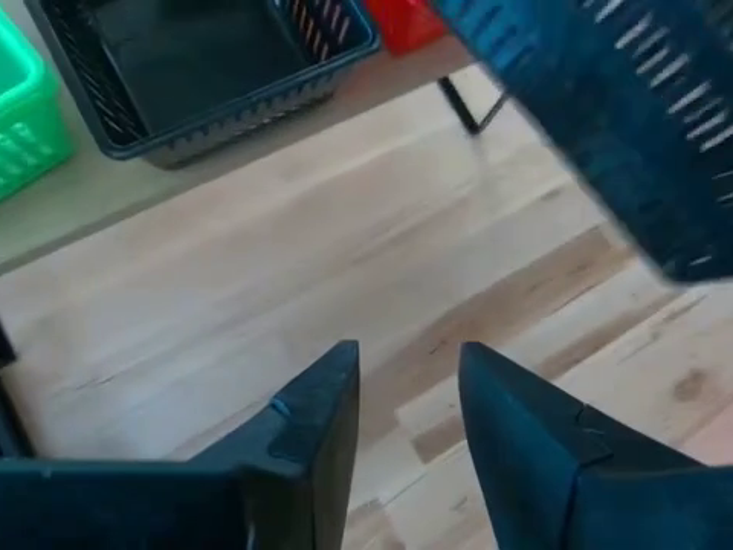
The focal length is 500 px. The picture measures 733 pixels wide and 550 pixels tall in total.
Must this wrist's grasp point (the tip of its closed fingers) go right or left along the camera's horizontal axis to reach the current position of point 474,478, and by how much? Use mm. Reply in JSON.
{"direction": "right", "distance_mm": 68}

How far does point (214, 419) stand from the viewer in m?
0.344

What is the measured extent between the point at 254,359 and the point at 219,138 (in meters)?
0.189

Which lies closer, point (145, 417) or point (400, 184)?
point (145, 417)

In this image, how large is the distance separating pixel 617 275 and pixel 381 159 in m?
0.223

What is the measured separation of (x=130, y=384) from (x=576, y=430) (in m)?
0.339

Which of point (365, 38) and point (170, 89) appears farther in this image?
point (170, 89)

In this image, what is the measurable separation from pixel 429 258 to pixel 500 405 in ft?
1.038

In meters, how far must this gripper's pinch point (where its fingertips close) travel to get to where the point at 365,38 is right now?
0.151

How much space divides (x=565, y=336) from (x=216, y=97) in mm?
314

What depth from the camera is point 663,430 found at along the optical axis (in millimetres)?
394

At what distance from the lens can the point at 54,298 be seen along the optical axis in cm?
34.4

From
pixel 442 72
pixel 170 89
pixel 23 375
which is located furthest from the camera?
pixel 23 375

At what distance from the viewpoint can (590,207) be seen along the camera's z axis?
0.426 metres

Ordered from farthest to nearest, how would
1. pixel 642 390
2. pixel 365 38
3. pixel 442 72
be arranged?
1. pixel 642 390
2. pixel 442 72
3. pixel 365 38

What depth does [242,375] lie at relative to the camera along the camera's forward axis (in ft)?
1.160

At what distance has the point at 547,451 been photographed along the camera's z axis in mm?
65

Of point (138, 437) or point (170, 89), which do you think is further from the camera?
point (138, 437)

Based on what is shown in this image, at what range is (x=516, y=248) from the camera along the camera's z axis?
40.7 centimetres

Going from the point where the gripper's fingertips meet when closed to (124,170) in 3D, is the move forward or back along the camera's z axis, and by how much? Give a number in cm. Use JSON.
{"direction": "forward", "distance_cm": 11.3}

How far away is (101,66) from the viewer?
218 mm

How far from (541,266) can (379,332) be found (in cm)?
14.7

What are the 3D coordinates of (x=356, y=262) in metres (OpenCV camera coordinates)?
(-0.008, -0.010, 0.384)

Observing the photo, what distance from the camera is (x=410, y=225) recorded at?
1.303 feet

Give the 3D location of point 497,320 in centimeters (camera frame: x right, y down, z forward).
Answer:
(10.4, 3.6, 39.2)

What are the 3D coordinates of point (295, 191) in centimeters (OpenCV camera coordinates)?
(-5.5, -6.5, 38.8)

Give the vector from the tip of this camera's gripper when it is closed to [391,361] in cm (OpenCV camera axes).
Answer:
(0.7, 4.5, 26.3)
